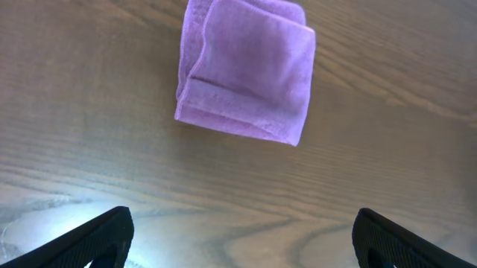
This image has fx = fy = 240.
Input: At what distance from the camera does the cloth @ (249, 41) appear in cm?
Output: Roughly 26.3 centimeters.
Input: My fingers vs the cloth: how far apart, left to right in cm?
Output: Right: 1.0 centimeters.
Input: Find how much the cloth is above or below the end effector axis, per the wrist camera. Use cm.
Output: Up: 4.8 centimeters.
